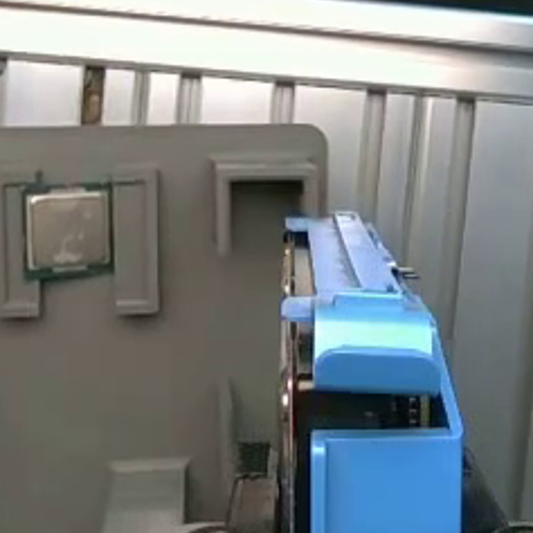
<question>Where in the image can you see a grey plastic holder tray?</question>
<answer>(183, 262)</answer>
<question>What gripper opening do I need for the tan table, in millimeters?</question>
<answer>Not found.</answer>
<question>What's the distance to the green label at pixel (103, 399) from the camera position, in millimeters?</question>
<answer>Green label not visible.</answer>
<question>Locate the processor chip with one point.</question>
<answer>(70, 232)</answer>
